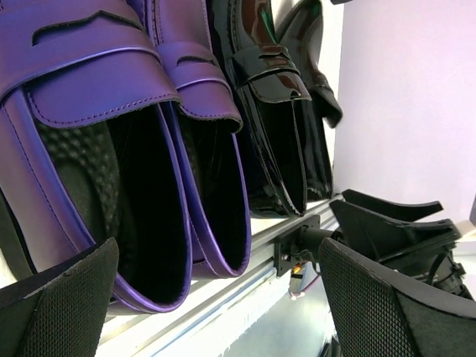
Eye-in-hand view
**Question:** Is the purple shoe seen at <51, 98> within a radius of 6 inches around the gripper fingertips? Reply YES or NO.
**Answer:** YES

